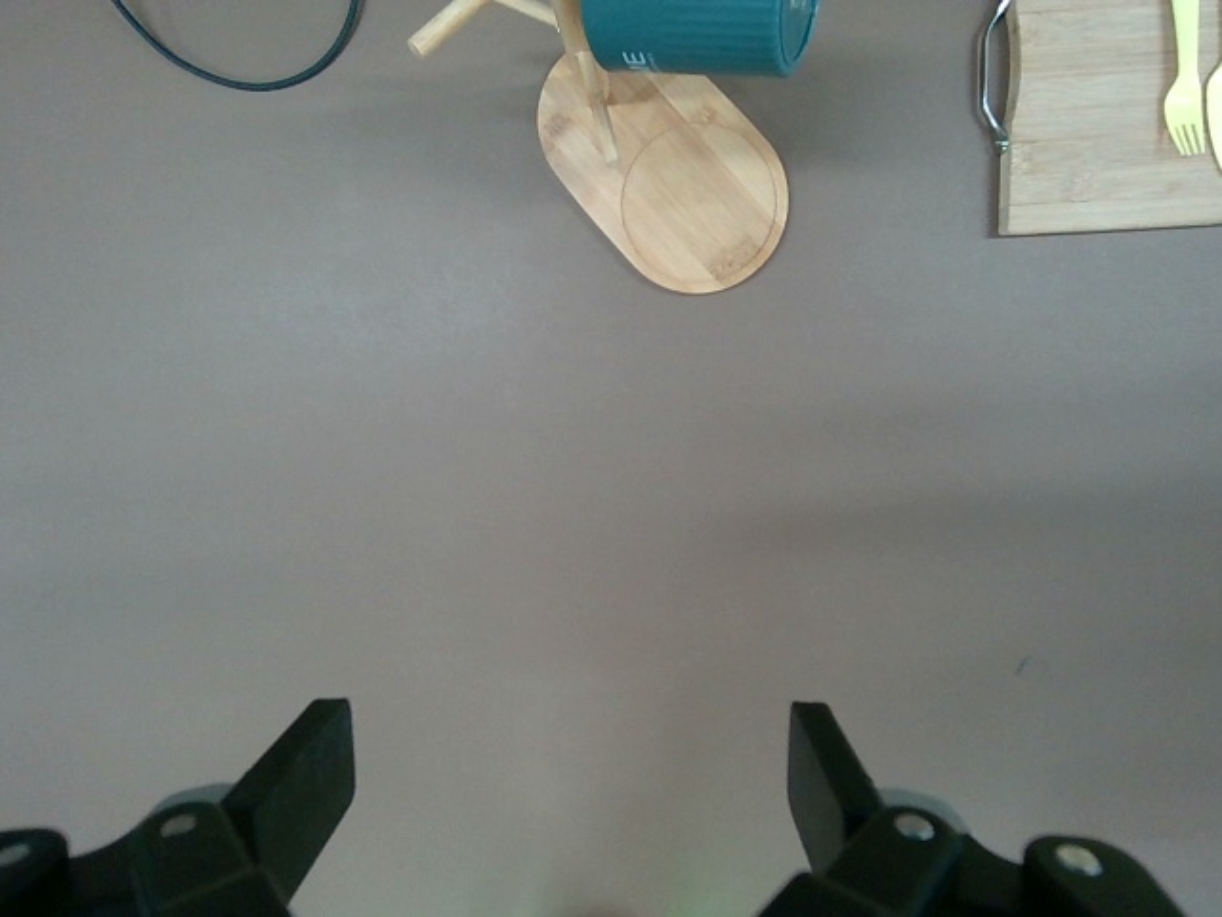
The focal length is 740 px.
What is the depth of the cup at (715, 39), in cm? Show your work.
Actual size ≈ 11.0 cm
Endpoints: (589, 39), (810, 39)
Size in pixels = 810 - 589 = 221 px
Depth = focal length · actual size / size in pixels = 740 · 11.0 / 221 = 36.8 cm
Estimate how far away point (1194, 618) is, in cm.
62.3
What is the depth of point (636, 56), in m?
0.363
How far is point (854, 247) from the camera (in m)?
0.582
